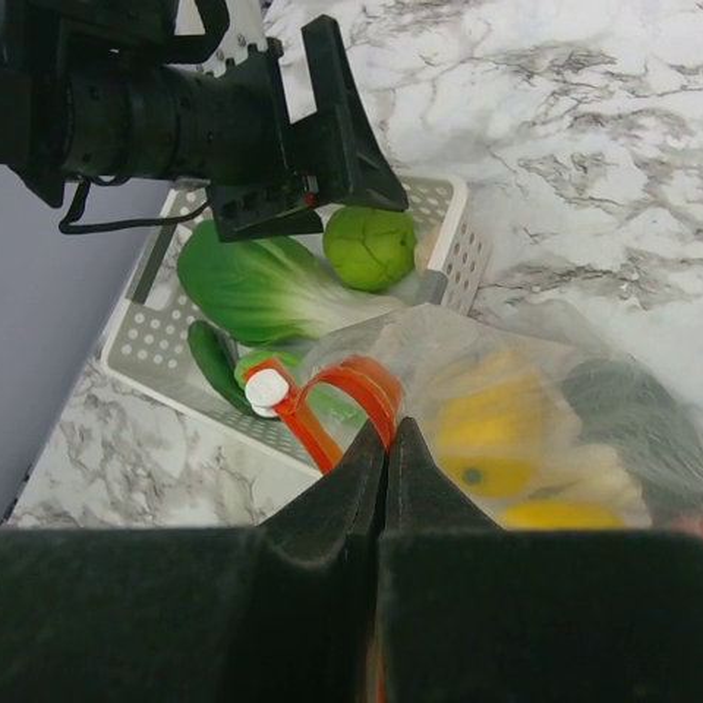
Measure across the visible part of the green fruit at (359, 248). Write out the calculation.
Physical span ~ 6.6 cm
Edges: (324, 246), (413, 253)
Apparent span = sqrt((413 - 324)**2 + (253 - 246)**2) = 89 px
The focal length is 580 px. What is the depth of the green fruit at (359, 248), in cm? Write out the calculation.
Distance from the camera = focal length * physical span / apparent span = 580 * 6.6 / 89 = 43.0 cm
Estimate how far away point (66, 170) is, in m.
0.25
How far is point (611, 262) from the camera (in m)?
0.39
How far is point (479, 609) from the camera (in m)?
0.03
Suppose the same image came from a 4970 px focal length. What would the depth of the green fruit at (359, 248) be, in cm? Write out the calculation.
Distance from the camera = focal length * physical span / apparent span = 4970 * 6.6 / 89 = 368.6 cm
